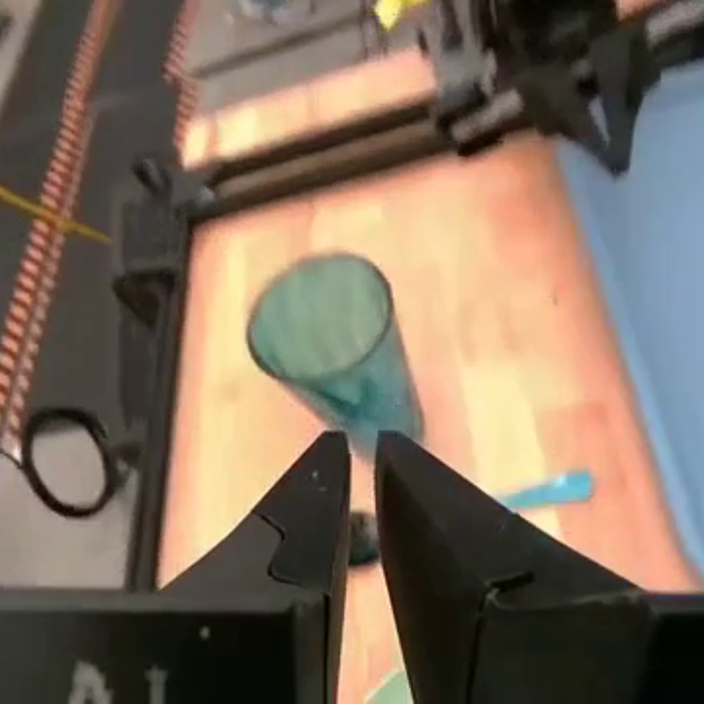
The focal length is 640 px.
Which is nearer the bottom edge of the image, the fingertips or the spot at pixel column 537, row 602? The spot at pixel column 537, row 602
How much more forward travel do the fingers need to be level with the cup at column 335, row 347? 11.5 inches
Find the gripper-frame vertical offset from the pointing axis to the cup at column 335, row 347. Down: 3.1 inches
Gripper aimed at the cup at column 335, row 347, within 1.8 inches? No
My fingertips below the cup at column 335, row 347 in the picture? Yes
